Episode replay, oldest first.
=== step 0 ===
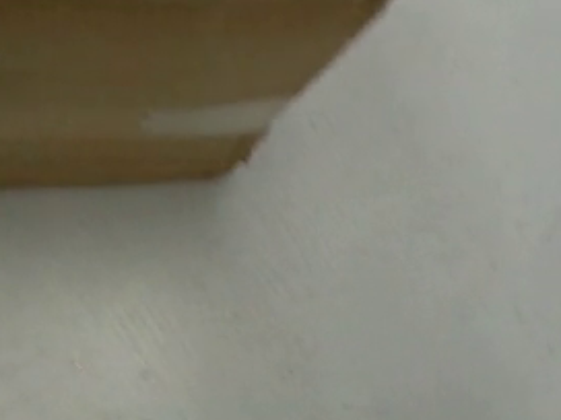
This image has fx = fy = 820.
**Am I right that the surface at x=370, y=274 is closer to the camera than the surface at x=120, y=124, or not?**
no

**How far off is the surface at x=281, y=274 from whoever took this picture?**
39.5 centimeters

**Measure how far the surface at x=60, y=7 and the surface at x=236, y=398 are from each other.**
23.3 centimeters

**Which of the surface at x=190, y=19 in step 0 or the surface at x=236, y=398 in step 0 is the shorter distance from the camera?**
the surface at x=190, y=19 in step 0

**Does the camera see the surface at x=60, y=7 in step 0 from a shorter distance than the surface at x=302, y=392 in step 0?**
yes

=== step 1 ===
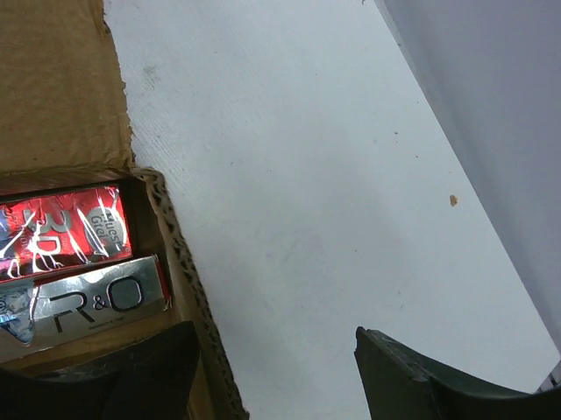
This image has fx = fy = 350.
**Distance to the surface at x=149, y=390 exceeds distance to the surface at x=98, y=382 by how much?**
2.6 centimeters

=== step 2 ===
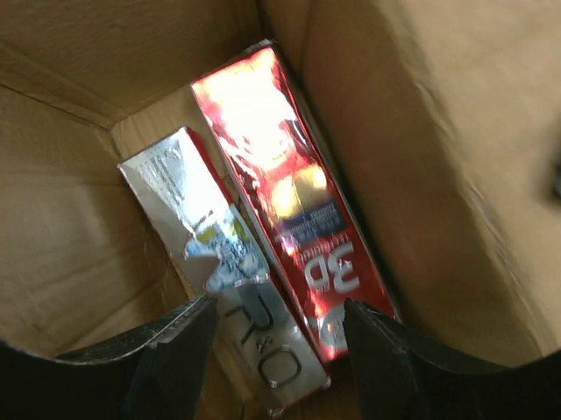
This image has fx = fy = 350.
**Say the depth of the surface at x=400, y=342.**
9.0 centimeters

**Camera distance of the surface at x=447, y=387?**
6.3 centimeters

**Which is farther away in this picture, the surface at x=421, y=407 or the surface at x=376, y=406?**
the surface at x=376, y=406

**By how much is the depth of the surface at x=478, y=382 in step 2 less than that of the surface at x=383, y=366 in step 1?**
4.8 centimeters

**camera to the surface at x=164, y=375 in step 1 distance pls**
11.1 centimeters

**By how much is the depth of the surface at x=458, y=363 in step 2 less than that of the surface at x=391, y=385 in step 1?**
2.0 centimeters

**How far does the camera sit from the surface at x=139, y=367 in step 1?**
9.4 centimeters

